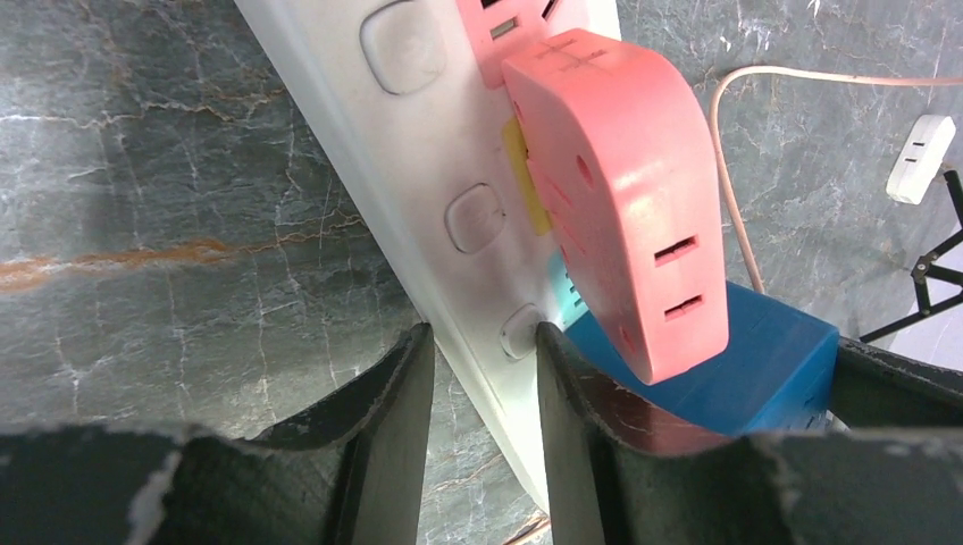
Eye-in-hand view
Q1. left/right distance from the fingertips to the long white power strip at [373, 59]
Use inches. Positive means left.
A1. 0.8

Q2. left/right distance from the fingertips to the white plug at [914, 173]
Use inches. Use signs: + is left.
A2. -13.2

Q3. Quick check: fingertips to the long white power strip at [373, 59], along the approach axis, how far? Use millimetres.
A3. 12

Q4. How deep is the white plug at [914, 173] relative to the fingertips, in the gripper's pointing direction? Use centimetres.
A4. 21.9

